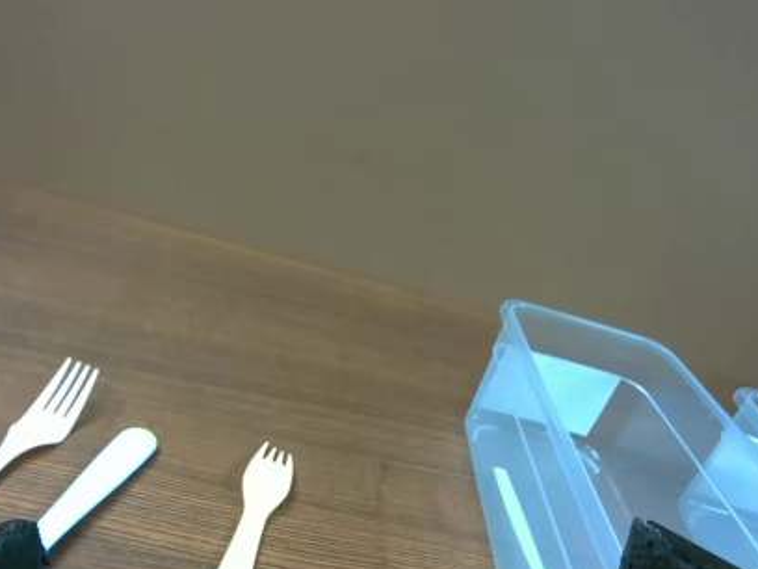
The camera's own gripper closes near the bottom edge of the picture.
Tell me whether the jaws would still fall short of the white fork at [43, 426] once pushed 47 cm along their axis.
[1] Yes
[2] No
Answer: 2
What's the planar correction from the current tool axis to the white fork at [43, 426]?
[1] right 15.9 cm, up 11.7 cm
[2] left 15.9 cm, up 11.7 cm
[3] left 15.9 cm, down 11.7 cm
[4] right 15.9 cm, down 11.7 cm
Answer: 3
